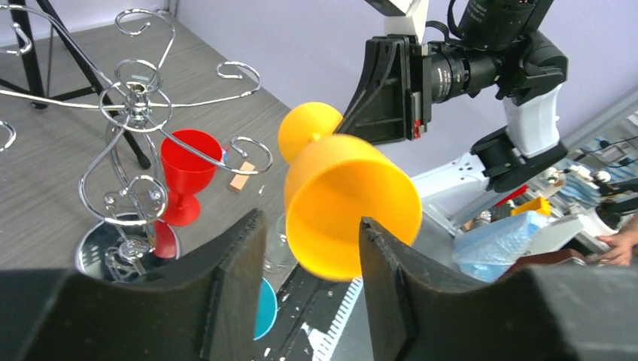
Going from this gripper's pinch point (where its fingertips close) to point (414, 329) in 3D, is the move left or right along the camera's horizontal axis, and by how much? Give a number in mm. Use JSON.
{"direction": "right", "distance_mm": 24}

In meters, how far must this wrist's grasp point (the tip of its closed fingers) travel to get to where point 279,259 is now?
0.435

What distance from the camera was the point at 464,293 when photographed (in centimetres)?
4.7

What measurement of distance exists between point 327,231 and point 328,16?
0.689m

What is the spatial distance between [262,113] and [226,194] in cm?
28.1

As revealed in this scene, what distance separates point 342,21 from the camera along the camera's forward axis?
757 millimetres

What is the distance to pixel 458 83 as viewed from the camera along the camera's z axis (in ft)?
1.101

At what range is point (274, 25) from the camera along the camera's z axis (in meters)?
0.836

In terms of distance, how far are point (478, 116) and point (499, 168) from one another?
0.768 feet

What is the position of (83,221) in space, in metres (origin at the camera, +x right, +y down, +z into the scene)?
(-0.369, 0.063, 0.503)

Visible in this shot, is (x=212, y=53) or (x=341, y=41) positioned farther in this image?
(x=212, y=53)

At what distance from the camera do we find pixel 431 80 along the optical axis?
321 millimetres

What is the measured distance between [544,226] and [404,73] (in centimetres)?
60.1

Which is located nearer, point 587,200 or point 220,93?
point 220,93

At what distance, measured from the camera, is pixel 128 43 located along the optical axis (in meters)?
0.772

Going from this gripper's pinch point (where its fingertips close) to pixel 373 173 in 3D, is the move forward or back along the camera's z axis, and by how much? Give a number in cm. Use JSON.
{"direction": "forward", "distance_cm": 5.7}

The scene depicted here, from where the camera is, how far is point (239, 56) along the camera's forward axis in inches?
36.53

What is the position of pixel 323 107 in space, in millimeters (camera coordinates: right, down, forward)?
(4, -77, 339)

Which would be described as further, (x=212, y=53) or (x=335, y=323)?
(x=212, y=53)

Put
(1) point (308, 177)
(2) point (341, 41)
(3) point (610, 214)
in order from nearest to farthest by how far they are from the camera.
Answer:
(1) point (308, 177)
(2) point (341, 41)
(3) point (610, 214)

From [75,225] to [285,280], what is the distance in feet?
1.143

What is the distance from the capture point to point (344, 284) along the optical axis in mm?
641

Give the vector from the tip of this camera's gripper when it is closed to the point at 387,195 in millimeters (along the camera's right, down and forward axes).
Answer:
(47, -9, 59)

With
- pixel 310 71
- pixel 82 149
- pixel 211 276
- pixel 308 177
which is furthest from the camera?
pixel 310 71

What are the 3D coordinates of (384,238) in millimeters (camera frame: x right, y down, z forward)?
(22, 19, 110)

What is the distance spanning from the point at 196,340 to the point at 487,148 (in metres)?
0.599

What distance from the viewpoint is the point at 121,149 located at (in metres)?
0.602
